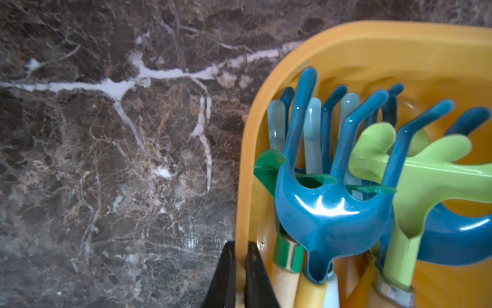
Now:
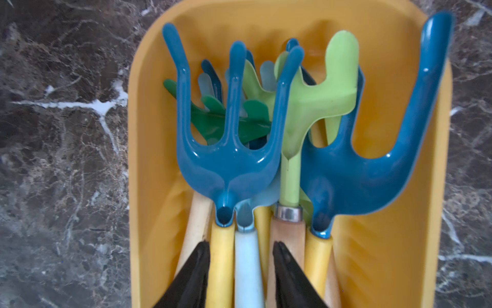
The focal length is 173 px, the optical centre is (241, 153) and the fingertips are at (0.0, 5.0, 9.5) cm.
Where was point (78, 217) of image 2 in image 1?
[97, 228]
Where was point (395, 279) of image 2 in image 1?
out of view
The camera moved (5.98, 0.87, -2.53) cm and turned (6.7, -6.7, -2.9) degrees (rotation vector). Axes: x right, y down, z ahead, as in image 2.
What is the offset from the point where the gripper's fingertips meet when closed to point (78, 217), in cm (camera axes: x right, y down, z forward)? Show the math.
In image 1: (97, 228)
Lens distortion: small
Corrected for the turn = (97, 228) rotated by (-6.7, 6.7, 2.9) degrees = (118, 239)
Disparity in x = 118 − 78 = 40 px
Pixels from centre = 118 − 241 = -123 px
Depth = (focal length × move right − pixels from centre × move ahead) ÷ disparity = (173 × 5.98 − (-123) × (-2.53)) ÷ 40 = (1034.54 − 311.19) ÷ 40 = 723.35 ÷ 40 = 18.1 cm
Right of the camera ≈ -17.2 cm
Down from the camera ≈ 6.3 cm
Offset = (right, down, depth) − fingertips = (-17.2, 6.3, 18.1) − (0.0, 5.0, 9.5) = (-17.2, 1.3, 8.6) cm
Between the fingers? no
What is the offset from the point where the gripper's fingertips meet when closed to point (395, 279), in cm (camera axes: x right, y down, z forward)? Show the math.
In image 1: out of view, so can't triangulate
Depth ≈ 9.8 cm
Right of the camera ≈ 8.8 cm
Down from the camera ≈ 6.7 cm
Offset = (right, down, depth) − fingertips = (8.8, 6.7, 9.8) − (0.0, 5.0, 9.5) = (8.8, 1.7, 0.3) cm
Between the fingers? no
